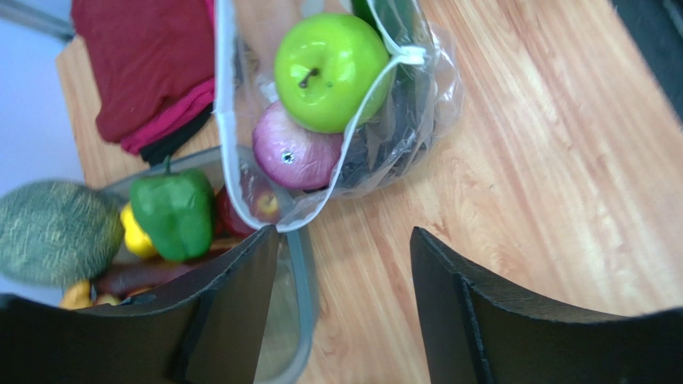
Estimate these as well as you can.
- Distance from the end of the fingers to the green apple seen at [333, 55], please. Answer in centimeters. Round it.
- around 12 centimetres
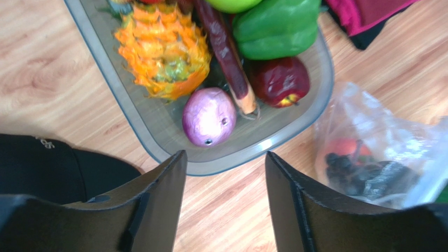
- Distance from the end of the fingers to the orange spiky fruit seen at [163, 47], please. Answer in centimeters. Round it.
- around 14 centimetres
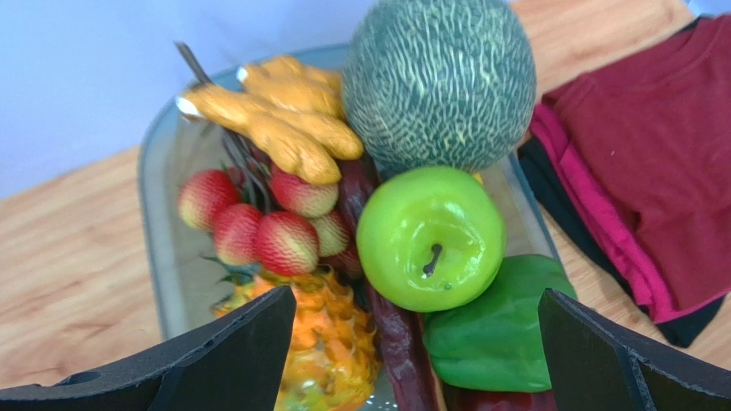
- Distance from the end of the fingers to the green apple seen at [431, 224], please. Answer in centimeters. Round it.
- around 7 centimetres
